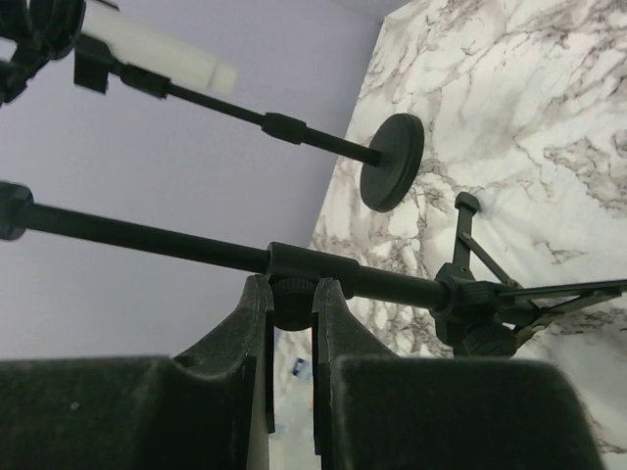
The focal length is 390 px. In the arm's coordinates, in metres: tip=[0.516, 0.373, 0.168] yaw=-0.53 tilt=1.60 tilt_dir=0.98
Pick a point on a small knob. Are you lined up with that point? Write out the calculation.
Small knob: pixel (293, 305)
Where the gripper would land, going straight down: (300, 287)
Gap right in the picture ~ -0.002 m
Gap up in the picture ~ -0.007 m
Picture right, in the arm's axes = (cos(yaw), sin(yaw)) = (cos(-0.53), sin(-0.53)) = (0.863, -0.506)
Picture up, in the arm's axes = (-sin(yaw), cos(yaw)) = (0.506, 0.863)
Move = gap right * picture right + gap up * picture up = -0.002 * (0.863, -0.506) + (-0.007) * (0.506, 0.863) = (-0.005, -0.005) m
New position = tip + move = (0.516, 0.373) + (-0.005, -0.005) = (0.511, 0.368) m
Distance to move = sqrt((-0.005)**2 + (-0.005)**2) = 0.007 m
Lined up (within 0.02 m)? 0.007 < 0.02, so yes
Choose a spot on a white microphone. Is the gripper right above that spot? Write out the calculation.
White microphone: pixel (161, 47)
Where the gripper would land, going straight down: (300, 287)
Gap right in the picture ~ -0.040 m
Gap up in the picture ~ 0.224 m
Picture right, in the arm's axes = (cos(yaw), sin(yaw)) = (cos(-0.53), sin(-0.53)) = (0.863, -0.506)
Picture up, in the arm's axes = (-sin(yaw), cos(yaw)) = (0.506, 0.863)
Move = gap right * picture right + gap up * picture up = -0.040 * (0.863, -0.506) + 0.224 * (0.506, 0.863) = (0.079, 0.214) m
New position = tip + move = (0.516, 0.373) + (0.079, 0.214) = (0.595, 0.587) m
Distance to move = sqrt(0.079**2 + 0.214**2) = 0.228 m
Lined up (within 0.02 m)? 0.228 >= 0.02, so no
